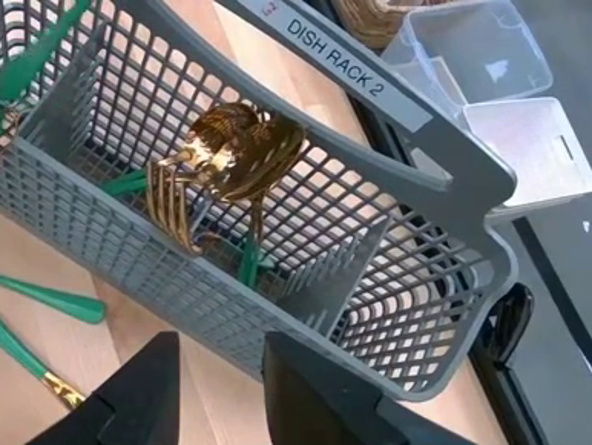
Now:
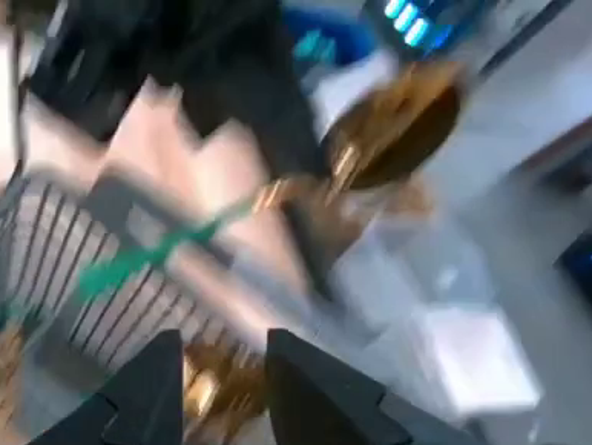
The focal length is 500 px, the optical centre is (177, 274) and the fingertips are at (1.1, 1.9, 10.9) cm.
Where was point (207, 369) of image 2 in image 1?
[224, 144]
